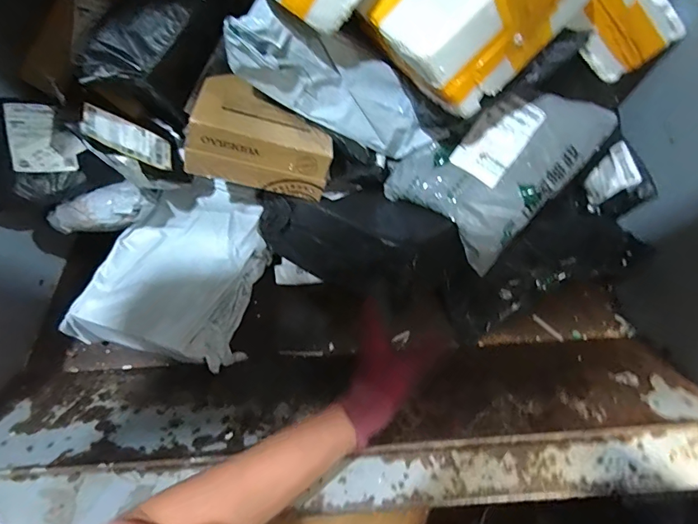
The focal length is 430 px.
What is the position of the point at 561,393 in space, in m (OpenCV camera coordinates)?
(0.289, 0.179, 0.581)

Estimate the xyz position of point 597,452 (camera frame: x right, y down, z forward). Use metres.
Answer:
(0.296, 0.227, 0.510)

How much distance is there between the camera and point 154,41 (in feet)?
1.813

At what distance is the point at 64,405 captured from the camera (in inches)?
23.32

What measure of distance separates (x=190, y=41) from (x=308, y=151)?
0.235 metres

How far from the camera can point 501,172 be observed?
60.6 centimetres

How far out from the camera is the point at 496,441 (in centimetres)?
51.9

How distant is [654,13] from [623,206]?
0.279m

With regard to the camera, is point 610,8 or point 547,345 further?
point 547,345

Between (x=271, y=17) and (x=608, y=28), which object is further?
(x=608, y=28)

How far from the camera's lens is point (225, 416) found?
1.844 feet

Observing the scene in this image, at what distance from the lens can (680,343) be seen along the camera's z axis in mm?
628

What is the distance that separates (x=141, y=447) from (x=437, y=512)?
92.3 cm

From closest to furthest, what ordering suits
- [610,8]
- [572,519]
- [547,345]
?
[610,8] < [547,345] < [572,519]

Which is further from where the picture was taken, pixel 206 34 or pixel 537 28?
pixel 206 34

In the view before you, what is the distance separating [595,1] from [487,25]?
0.698ft

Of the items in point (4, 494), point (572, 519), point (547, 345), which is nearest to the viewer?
point (4, 494)

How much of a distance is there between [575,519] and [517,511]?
14.2 centimetres

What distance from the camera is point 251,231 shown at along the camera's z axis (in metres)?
0.701

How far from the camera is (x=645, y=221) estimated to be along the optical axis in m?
0.684

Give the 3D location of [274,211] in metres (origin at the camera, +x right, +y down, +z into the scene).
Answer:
(-0.119, -0.081, 0.685)

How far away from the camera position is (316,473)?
0.402 m

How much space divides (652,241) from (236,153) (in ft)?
2.152
